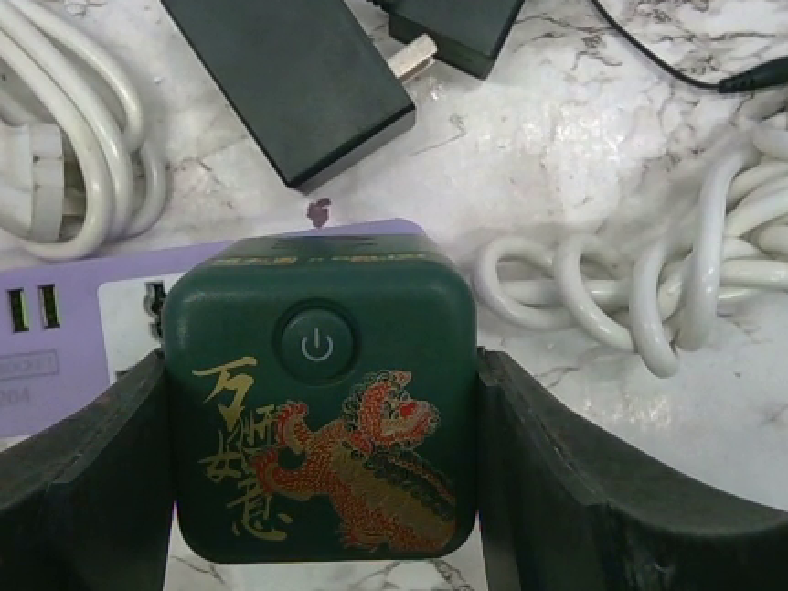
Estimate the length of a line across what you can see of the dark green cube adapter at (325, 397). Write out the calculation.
True size ≈ 5.3 cm
Opposite edges: (176, 402), (474, 394)
Size in pixels = √((474 − 176)² + (402 − 394)²) = 298 px
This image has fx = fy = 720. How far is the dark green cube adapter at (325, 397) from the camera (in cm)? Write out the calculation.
Distance from the camera = focal length × true size ÷ size in pixels = 720 × 5.3 ÷ 298 = 12.8 cm
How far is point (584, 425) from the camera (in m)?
0.10
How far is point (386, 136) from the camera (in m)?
0.22
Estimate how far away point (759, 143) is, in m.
0.21
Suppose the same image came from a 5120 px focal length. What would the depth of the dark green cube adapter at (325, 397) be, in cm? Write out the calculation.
Distance from the camera = focal length × true size ÷ size in pixels = 5120 × 5.3 ÷ 298 = 91.1 cm
